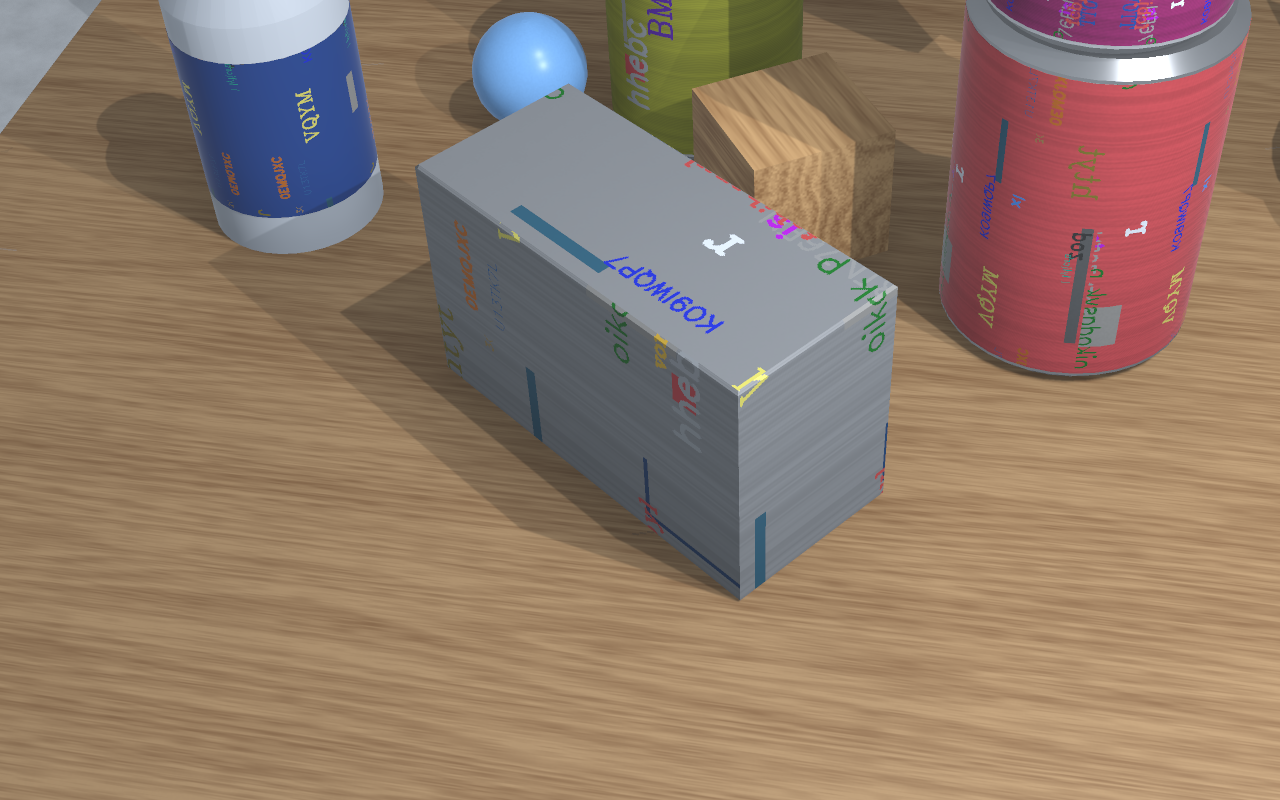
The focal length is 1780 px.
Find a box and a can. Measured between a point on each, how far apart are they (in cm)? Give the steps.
Box: at (662, 332), depth ~ 43.3 cm
Can: at (1081, 191), depth ~ 47.3 cm
Difference across the image ~ 11.8 cm
Depth difference = 47.3 - 43.3 = 4.0 cm
Distance = sqrt(difference across the image**2 + depth difference**2) = sqrt(11.8**2 + 4.0**2) = 12.5 cm
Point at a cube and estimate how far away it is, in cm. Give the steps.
Location: (802, 149)
Edges: (718, 81), (891, 187)
Size in the image = sqrt((891 - 718)**2 + (187 - 81)**2) = 203 px
True size ~ 6.3 cm
Depth = focal length * true size / size in the image = 1780 * 6.3 / 203 = 55.2 cm
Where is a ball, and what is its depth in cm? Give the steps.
Location: (526, 62)
Edges: (473, 78), (580, 43)
Size in the image = sqrt((580 - 473)**2 + (78 - 43)**2) = 113 px
True size ~ 3.8 cm
Depth = focal length * true size / size in the image = 1780 * 3.8 / 113 = 59.9 cm
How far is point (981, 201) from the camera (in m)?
0.50
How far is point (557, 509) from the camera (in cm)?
49.6
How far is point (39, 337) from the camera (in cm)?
55.8
